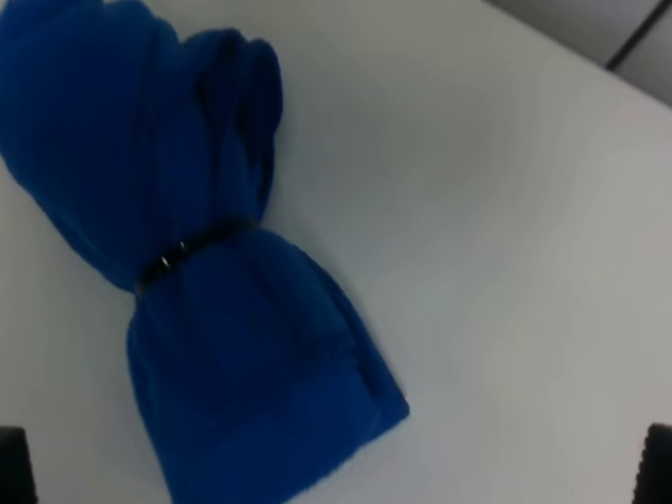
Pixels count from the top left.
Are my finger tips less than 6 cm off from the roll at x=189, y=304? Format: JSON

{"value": false}

